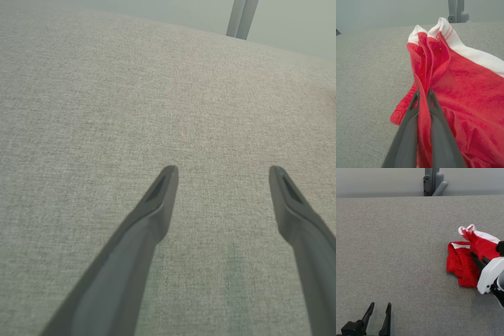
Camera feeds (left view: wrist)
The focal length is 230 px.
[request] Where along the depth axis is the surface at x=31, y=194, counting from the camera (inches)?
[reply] I'd estimate 6.0 in.
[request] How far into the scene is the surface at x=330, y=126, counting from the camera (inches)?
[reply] 8.3 in or so.
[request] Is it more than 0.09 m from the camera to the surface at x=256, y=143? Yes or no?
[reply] yes
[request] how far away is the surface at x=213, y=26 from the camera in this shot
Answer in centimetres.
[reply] Approximately 63.8 cm.
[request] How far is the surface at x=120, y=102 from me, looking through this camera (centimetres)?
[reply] That's 20.6 cm.
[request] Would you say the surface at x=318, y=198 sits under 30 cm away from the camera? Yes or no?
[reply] yes
